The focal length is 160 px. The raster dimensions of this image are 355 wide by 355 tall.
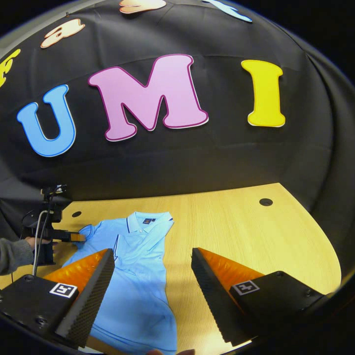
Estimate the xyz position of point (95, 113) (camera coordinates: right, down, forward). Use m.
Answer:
(-0.278, -0.260, 0.459)

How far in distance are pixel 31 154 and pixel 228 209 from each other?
90.2cm

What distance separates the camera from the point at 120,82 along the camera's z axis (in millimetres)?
406

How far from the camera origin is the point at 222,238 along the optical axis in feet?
1.345

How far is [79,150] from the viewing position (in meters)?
0.542

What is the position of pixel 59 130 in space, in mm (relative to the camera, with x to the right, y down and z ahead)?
(-449, -216, 470)

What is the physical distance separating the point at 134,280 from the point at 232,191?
1.752ft

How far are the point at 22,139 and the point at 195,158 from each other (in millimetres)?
802

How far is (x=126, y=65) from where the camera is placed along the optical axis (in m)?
0.375

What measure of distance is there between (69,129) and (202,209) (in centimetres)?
61.1

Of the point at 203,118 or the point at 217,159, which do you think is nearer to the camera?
the point at 203,118

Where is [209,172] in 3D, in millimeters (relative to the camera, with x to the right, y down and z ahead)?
(127, -23, 622)

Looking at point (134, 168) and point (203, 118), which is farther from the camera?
point (134, 168)

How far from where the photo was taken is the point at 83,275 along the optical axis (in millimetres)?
79

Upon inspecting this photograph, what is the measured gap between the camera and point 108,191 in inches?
27.33

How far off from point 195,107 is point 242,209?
417 millimetres

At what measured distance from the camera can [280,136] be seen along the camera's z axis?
0.512 m

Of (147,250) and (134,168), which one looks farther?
(134,168)

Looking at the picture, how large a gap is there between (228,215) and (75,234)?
0.501 metres

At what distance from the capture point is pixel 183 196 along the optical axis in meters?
0.684

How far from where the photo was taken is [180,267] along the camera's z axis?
334 millimetres
